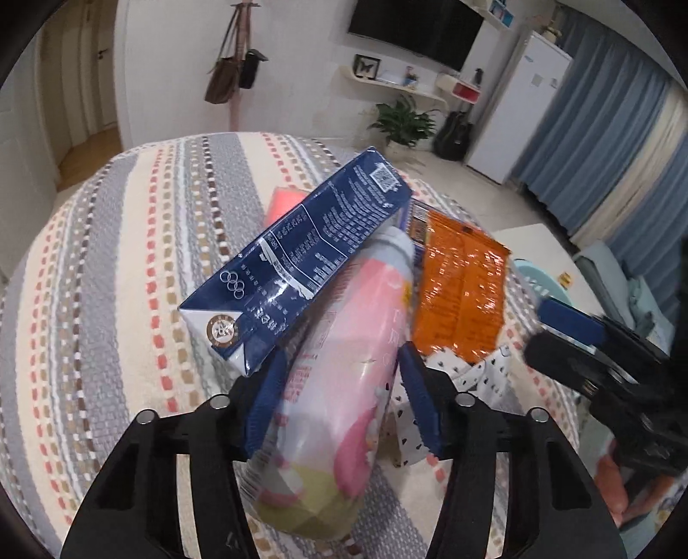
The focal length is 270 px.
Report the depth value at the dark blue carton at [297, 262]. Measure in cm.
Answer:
It's about 10.7 centimeters away.
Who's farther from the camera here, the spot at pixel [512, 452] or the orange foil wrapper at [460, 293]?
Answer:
The orange foil wrapper at [460, 293], I'd say.
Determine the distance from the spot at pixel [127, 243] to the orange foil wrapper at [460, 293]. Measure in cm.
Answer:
They're about 25.0 centimeters apart.
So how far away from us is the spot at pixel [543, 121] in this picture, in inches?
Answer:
Approximately 65.6 inches.
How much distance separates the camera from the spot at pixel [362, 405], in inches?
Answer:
It's 3.6 inches away.
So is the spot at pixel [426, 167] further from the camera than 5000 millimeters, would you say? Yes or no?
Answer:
no
